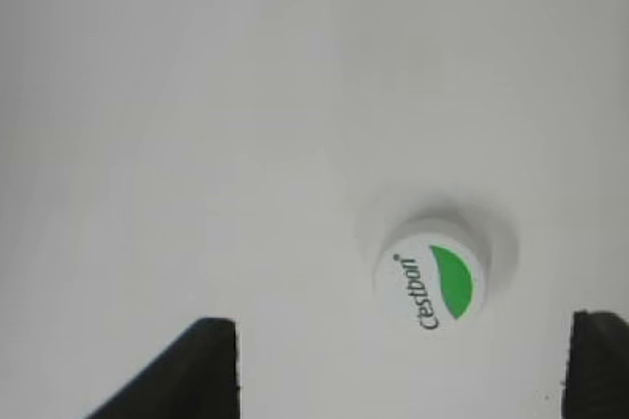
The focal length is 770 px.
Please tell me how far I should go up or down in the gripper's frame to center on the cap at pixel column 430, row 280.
0.028m down
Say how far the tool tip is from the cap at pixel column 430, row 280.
around 0.083m
